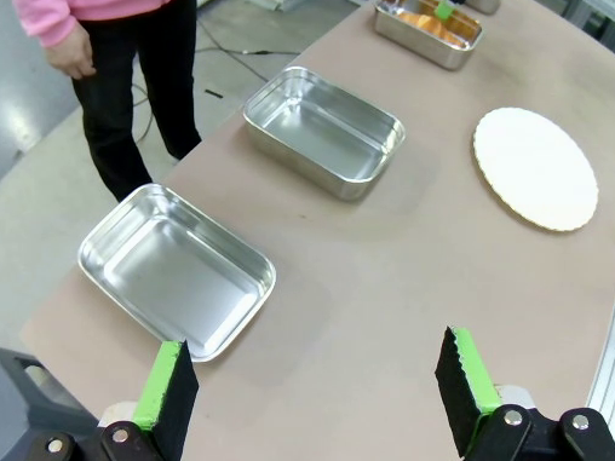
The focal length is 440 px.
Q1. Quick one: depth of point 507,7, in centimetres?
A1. 84.4 centimetres.

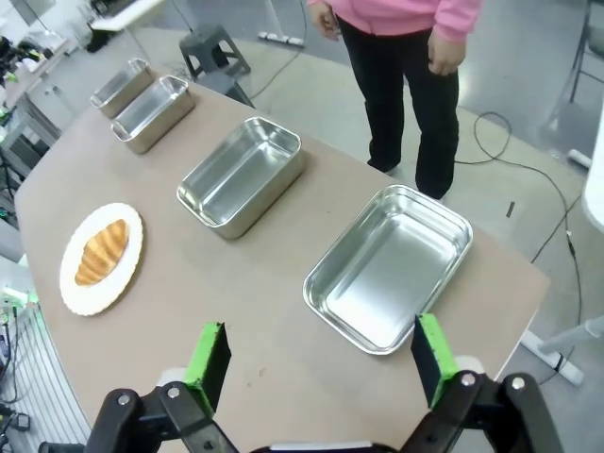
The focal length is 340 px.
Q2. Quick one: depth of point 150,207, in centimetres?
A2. 57.5 centimetres.

